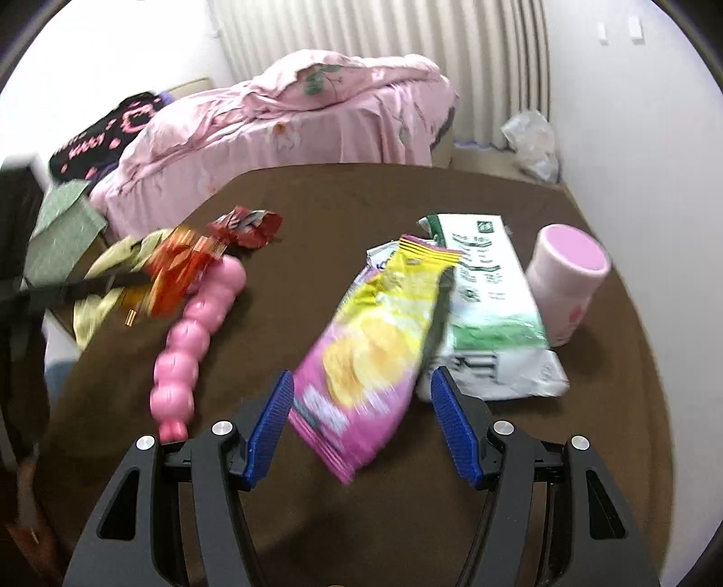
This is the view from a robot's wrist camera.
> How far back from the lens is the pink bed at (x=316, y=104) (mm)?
Around 408 millimetres.
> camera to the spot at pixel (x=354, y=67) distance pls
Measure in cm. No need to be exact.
That's 38 centimetres.
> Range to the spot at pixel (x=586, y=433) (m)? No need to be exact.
It's roughly 0.11 metres from the lens.
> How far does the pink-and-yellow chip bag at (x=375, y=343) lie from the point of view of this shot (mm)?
I'd estimate 136 millimetres.
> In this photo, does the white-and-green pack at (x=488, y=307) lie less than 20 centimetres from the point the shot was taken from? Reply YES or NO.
YES
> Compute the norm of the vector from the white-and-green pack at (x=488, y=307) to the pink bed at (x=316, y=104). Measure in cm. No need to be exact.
Best guess: 47 centimetres.
